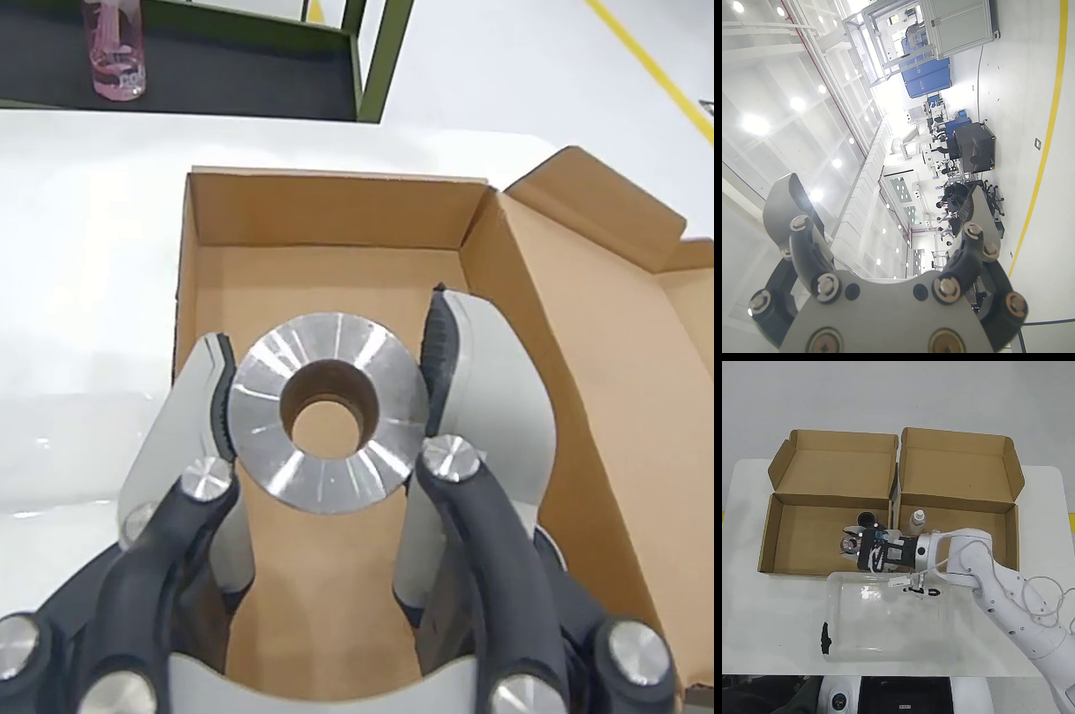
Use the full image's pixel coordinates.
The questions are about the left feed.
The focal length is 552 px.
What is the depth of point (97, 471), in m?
0.278
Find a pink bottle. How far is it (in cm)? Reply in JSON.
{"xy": [114, 12], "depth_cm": 70.4}
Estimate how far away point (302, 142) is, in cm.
49.7
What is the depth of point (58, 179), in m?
0.430
